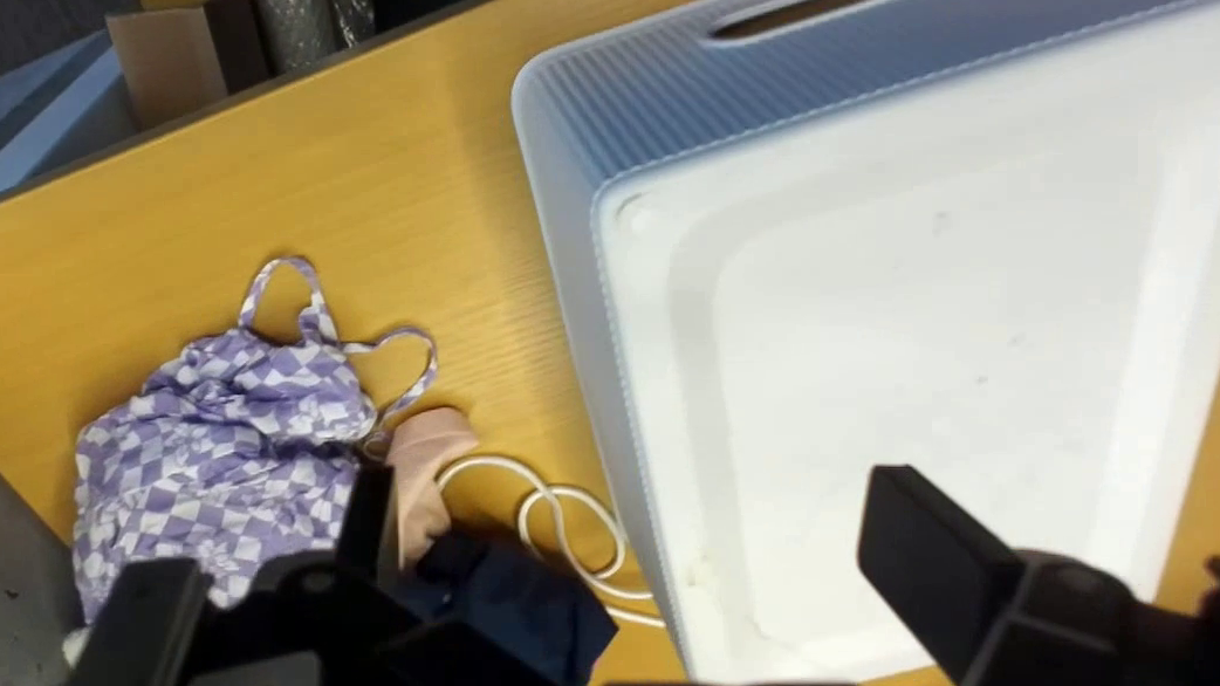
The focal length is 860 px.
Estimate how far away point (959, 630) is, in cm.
12.7
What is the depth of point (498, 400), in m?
0.559
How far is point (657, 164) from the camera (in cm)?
32.5
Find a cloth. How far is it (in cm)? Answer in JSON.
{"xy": [214, 461], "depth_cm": 47.7}
